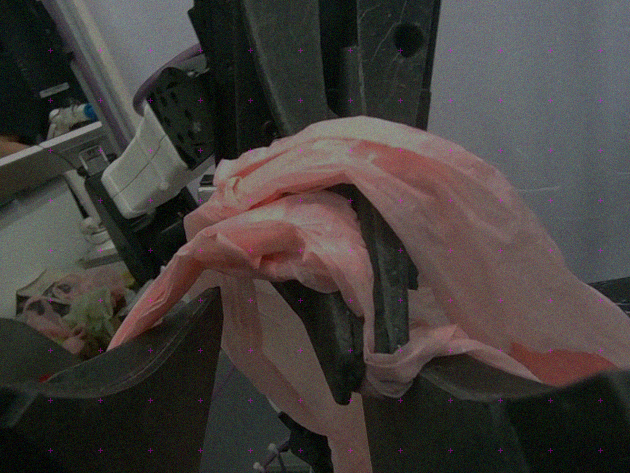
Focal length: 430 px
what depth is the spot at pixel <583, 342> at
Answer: 9.5 cm
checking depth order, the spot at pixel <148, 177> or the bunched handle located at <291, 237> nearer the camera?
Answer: the bunched handle located at <291, 237>
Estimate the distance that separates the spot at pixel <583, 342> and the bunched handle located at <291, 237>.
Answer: 6.8 cm
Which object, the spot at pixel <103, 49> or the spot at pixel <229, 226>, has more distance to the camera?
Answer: the spot at pixel <103, 49>
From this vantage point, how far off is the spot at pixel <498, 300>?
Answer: 9.0 cm
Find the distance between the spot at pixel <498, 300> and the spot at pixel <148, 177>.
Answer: 32.5 cm
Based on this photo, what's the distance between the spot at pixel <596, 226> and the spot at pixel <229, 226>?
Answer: 71.6 cm
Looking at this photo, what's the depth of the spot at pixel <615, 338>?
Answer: 9.7 cm
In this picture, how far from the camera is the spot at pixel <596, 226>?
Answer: 65.4 cm
